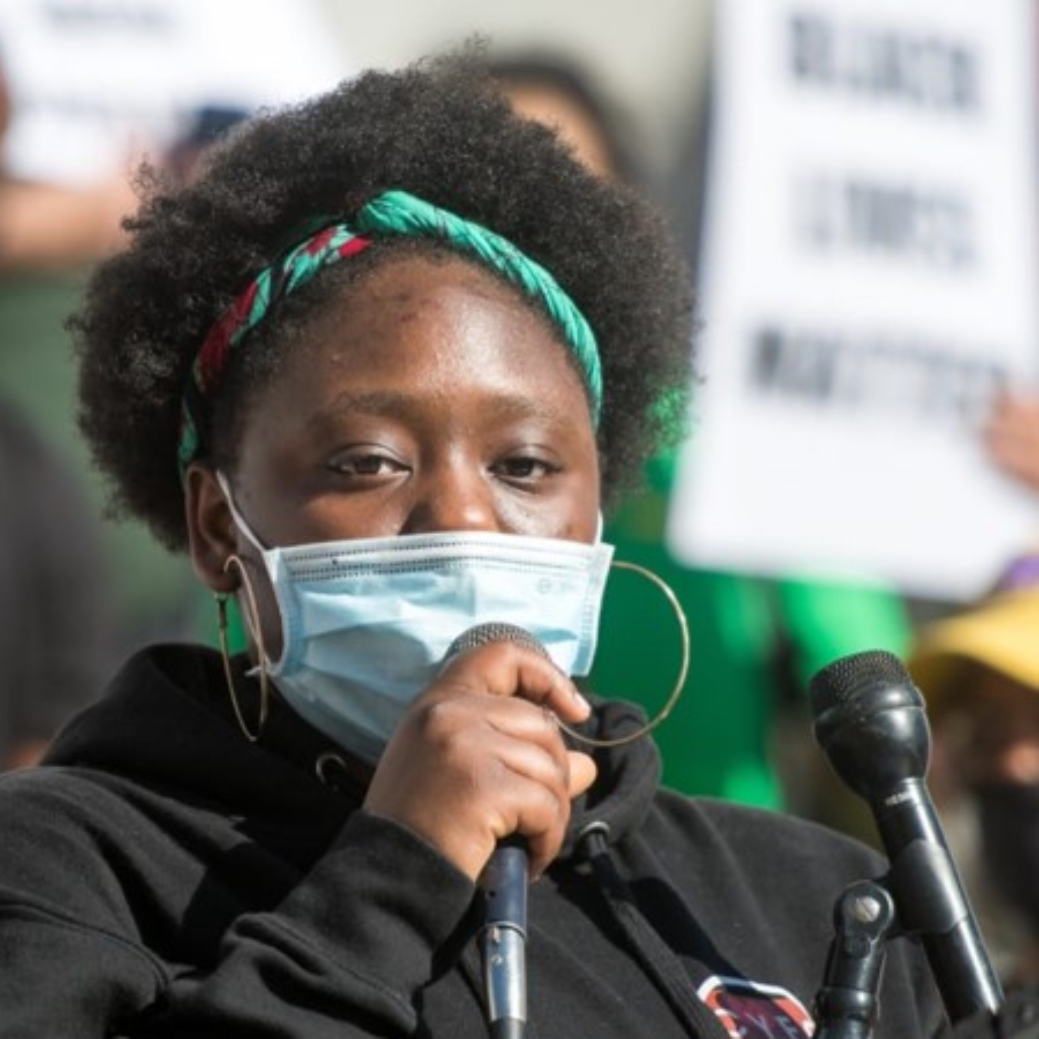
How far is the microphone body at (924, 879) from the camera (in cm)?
581.2
